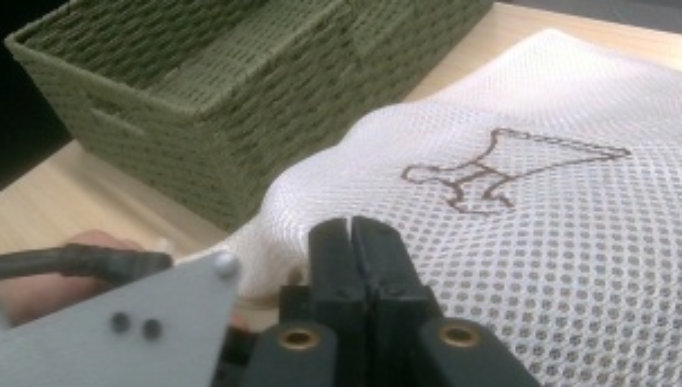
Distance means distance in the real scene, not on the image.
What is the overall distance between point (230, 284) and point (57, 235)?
1.120ft

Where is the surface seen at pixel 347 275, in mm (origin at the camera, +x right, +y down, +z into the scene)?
(1, 14, 85)

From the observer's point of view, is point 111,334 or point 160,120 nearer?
point 111,334

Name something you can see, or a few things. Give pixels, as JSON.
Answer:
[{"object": "mesh bag", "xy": [593, 268]}]

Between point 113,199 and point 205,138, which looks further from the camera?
point 113,199

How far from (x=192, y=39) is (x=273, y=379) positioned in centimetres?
53.4

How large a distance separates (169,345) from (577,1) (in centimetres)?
188.0

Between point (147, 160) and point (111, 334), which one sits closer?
point (111, 334)

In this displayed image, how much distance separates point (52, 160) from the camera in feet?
1.501

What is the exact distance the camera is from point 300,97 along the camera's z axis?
13.25 inches

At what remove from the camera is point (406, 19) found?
0.404m

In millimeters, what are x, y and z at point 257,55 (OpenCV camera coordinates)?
(-90, -148, 529)

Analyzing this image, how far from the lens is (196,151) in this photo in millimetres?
305

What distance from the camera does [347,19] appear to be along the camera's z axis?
0.348 m

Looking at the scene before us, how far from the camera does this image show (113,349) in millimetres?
99

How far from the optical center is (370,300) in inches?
3.15

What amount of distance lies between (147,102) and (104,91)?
5.4cm

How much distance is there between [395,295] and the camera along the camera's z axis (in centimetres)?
7.8
